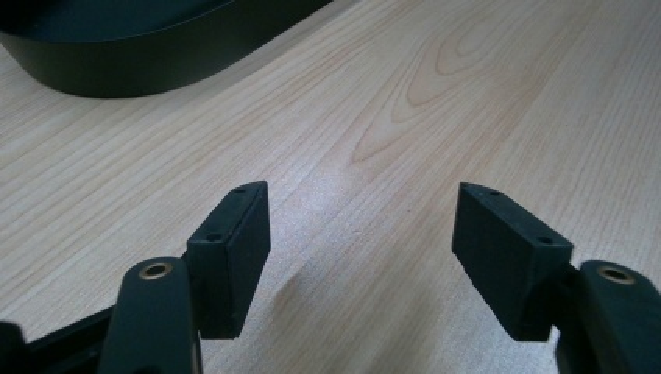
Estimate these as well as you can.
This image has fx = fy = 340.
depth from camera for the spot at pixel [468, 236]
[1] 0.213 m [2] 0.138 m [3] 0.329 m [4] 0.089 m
4
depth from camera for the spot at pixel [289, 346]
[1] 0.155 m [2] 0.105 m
2
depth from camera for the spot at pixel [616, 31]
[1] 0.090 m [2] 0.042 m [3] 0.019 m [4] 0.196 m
4
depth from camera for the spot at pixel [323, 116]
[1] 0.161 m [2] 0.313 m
1
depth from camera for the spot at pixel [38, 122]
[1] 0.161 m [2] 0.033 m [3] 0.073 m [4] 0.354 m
1
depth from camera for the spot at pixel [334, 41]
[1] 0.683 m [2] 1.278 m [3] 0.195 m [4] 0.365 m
3
